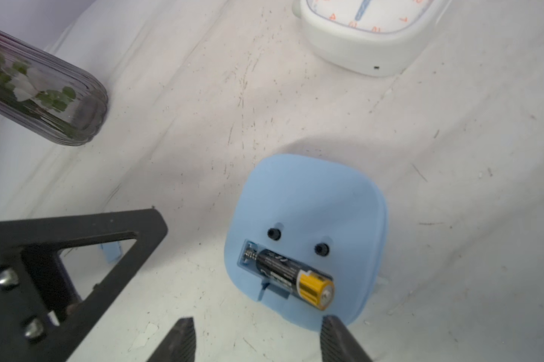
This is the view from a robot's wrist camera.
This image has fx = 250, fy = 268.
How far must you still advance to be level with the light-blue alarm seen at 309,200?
2.7 inches or so.
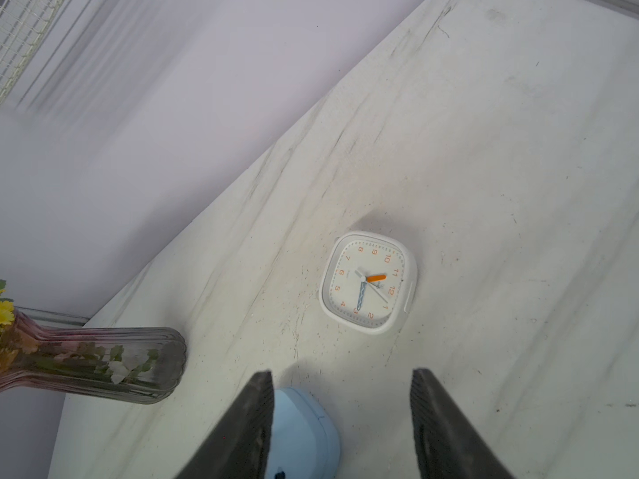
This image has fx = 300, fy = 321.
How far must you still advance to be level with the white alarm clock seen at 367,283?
7.1 inches or so.
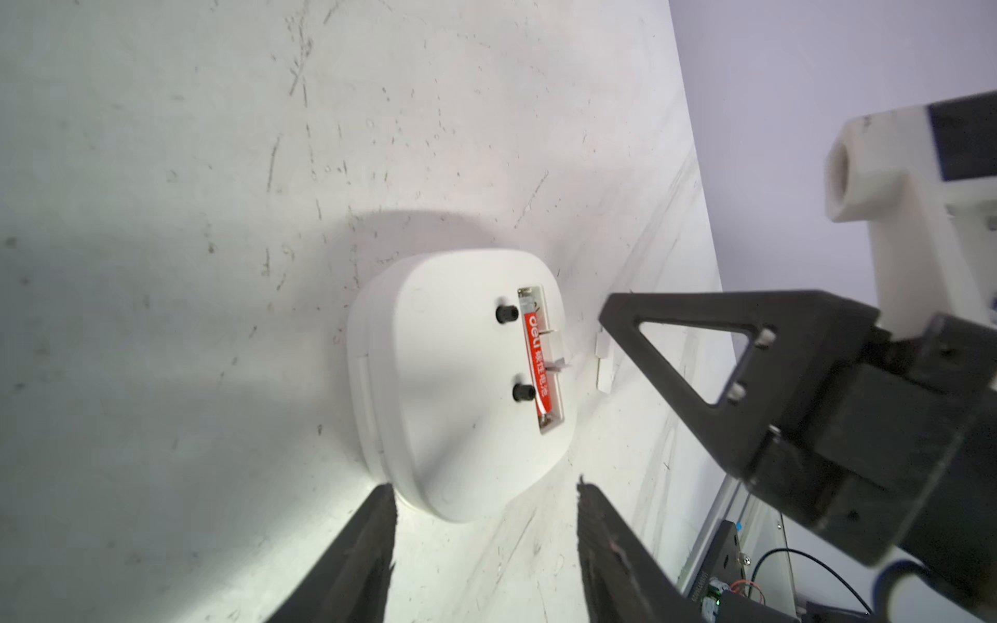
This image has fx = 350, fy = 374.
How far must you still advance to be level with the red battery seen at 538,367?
2.4 inches or so.
